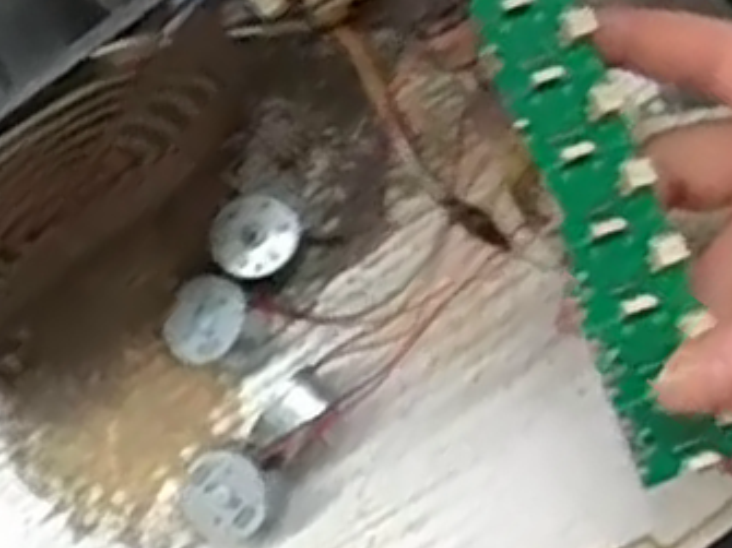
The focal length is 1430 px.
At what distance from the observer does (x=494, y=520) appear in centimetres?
38.0

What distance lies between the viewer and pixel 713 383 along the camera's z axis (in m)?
0.329

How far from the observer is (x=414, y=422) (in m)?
0.387

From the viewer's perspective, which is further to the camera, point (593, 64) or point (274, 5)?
point (593, 64)

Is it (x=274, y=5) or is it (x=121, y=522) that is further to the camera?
(x=121, y=522)

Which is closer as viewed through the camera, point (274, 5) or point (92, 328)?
point (274, 5)

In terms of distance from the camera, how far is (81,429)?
384 mm

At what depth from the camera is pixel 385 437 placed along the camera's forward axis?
1.268 feet

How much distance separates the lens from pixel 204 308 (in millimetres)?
377

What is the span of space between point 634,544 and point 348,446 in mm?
78

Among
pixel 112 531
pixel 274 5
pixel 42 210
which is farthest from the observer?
pixel 112 531

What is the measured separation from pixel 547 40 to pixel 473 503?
12.2 centimetres

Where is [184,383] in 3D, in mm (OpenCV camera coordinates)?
(-49, 29, 388)

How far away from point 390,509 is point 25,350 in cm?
10.7

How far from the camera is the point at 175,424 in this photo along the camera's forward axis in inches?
15.13

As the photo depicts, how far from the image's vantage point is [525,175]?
1.007 ft

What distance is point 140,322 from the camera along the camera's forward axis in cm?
38.9

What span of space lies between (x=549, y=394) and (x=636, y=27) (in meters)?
0.101

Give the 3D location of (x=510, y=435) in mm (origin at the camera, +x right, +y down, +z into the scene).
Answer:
(38, 43, 385)

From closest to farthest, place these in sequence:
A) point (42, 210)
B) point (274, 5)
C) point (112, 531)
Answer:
point (274, 5)
point (42, 210)
point (112, 531)

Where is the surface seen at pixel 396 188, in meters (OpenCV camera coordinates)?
(0.009, -0.024, 0.401)
